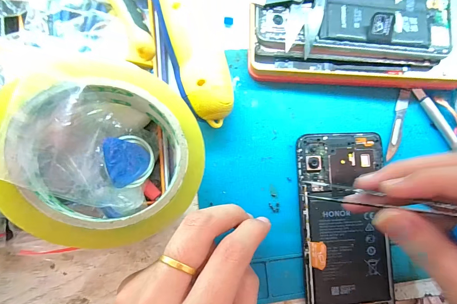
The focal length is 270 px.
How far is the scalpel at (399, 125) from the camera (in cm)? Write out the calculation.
Endpoints: (405, 89), (389, 161)
True size ≈ 6.1 cm
Size in the image = √((405 − 389)² + (161 − 89)²) = 74 px
Distance from the camera = focal length × true size ÷ size in the image = 270 × 6.1 ÷ 74 = 22.3 cm
